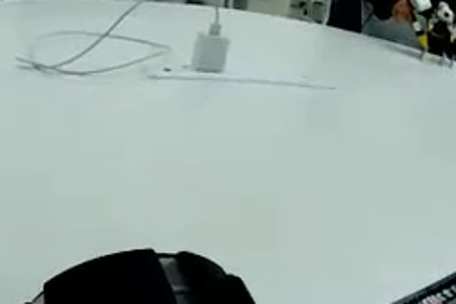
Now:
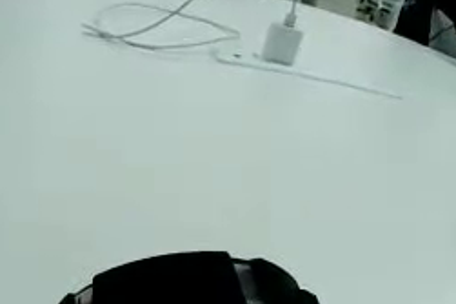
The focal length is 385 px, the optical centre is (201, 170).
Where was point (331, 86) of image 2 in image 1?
[262, 86]
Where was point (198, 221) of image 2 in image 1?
[142, 231]
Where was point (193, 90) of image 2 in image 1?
[127, 108]
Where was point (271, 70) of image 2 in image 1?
[203, 79]
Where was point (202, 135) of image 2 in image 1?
[139, 151]
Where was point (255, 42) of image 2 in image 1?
[184, 54]
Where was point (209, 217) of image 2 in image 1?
[152, 226]
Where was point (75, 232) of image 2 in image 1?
[30, 255]
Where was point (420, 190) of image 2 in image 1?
[358, 173]
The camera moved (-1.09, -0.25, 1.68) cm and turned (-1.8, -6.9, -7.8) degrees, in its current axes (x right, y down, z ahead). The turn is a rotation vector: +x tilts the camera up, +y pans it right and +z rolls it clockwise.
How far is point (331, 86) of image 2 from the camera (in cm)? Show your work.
In image 1: (262, 86)
Lens distortion: too large to triangulate
Estimated depth ≈ 47.2 cm
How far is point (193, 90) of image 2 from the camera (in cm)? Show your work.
In image 1: (127, 108)
Lens distortion: small
With the camera's turn undone = (127, 108) rotated by (1.8, 6.9, 7.8) degrees = (184, 90)
Parallax in x = 184 - 193 = -9 px, too small to triangulate
Estimated depth ≈ 36.6 cm
